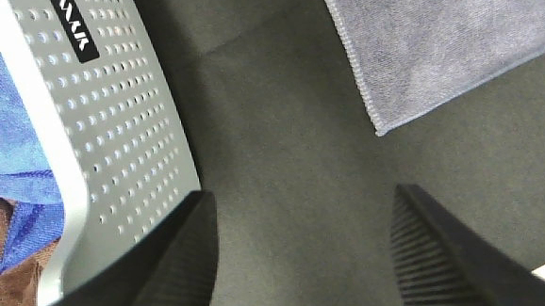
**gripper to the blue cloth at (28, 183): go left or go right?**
left

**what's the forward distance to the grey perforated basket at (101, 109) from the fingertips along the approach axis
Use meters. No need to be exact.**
0.11 meters

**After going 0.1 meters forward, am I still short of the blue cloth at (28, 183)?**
yes

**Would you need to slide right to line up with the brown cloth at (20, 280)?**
no

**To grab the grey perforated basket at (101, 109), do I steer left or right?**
left

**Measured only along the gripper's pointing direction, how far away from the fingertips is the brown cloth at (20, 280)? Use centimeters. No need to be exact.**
13 centimeters

